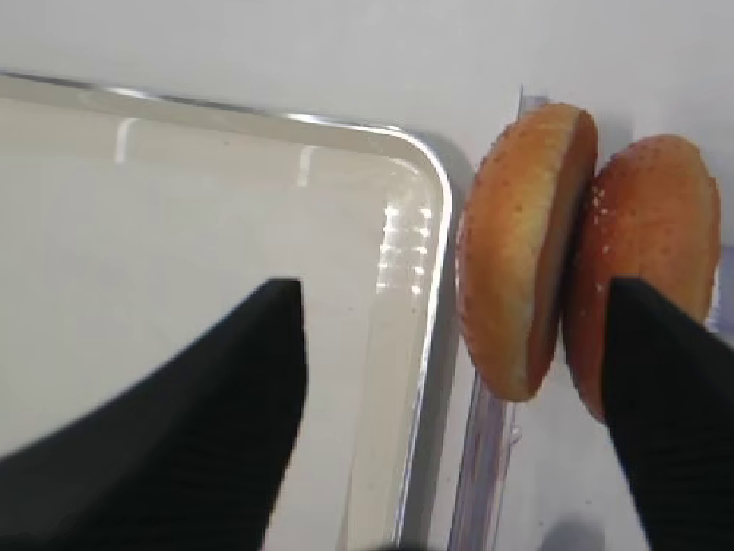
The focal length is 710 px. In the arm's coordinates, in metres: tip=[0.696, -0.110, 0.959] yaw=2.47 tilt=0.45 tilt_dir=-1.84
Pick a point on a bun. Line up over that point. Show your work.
Bun: pixel (531, 181)
Spot straight below the gripper: (497, 283)
Offset right in the image ≈ 0.008 m
Offset up in the image ≈ 0.027 m
Image right, in the arm's axes = (cos(yaw), sin(yaw)) = (cos(2.47), sin(2.47)) = (-0.783, 0.622)
Image up, in the arm's axes = (-sin(yaw), cos(yaw)) = (-0.622, -0.783)
Move = offset right × image right + offset up × image up = 0.008 × (-0.783, 0.622) + 0.027 × (-0.622, -0.783) = (-0.023, -0.016) m
New position = tip + move = (0.696, -0.110) + (-0.023, -0.016) = (0.673, -0.126) m
Distance to move = √((-0.023)² + (-0.016)²) = 0.028 m
Already lined up (within 0.02 m)? 0.028 ≥ 0.02, so no
